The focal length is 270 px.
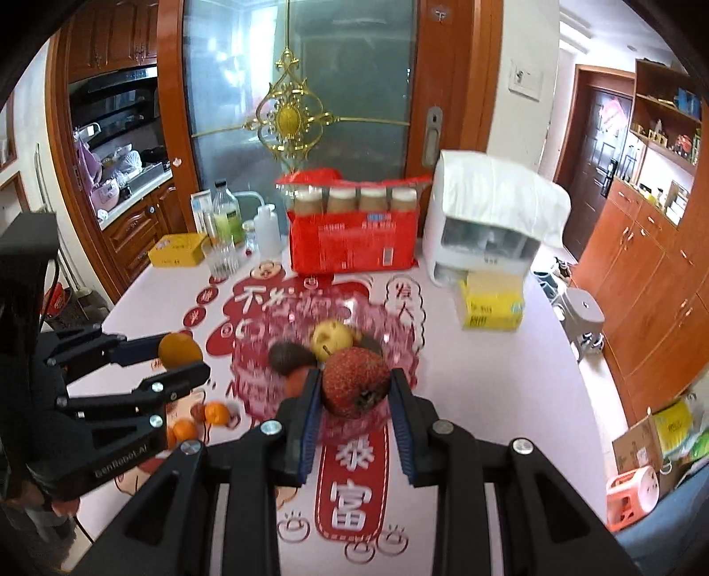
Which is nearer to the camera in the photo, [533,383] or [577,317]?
[533,383]

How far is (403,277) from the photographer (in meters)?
0.629

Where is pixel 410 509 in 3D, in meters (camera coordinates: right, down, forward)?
(0.076, 0.279, 0.287)

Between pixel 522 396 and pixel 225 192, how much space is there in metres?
0.809

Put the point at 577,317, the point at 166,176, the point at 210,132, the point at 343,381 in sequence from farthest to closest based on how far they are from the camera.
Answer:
1. the point at 166,176
2. the point at 577,317
3. the point at 210,132
4. the point at 343,381

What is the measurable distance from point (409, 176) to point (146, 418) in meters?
0.688

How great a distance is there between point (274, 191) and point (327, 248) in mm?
299

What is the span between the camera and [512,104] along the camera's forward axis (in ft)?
1.381

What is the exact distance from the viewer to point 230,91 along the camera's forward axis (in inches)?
18.99

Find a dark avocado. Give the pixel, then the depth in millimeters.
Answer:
[290,356], 394 millimeters

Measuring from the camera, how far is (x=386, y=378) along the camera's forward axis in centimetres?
11.2

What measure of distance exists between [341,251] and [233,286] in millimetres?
266

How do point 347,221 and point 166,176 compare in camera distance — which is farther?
point 166,176

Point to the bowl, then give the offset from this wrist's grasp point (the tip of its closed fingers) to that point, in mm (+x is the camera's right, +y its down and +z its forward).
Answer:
(401, 328), offset (73, 1, 301)

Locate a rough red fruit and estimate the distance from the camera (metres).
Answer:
(355, 383), 0.106 metres

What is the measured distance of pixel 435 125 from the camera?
513 millimetres

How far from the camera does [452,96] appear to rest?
0.452 metres

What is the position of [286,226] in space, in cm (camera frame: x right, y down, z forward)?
(-20.6, -23.4, 76.7)

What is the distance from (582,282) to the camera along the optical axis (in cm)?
160.4

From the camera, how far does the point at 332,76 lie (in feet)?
1.522
